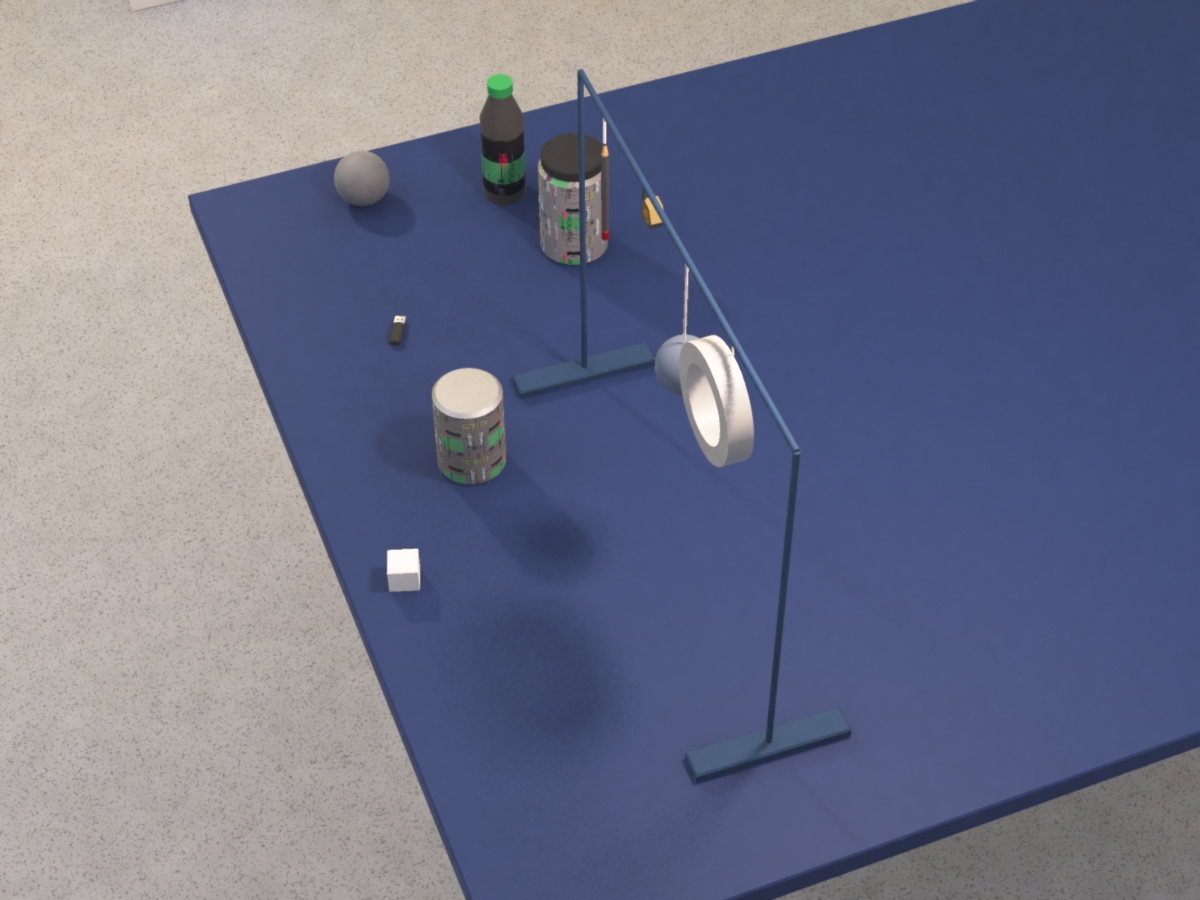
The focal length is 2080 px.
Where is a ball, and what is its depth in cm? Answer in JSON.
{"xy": [361, 178], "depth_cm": 249.3}
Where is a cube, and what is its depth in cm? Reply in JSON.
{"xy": [403, 570], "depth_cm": 211.1}
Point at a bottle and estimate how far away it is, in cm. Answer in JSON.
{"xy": [502, 143], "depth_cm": 247.2}
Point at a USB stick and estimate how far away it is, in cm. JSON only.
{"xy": [397, 331], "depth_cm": 237.9}
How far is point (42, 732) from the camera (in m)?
3.027
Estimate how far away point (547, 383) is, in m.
2.318
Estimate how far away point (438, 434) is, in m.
2.195
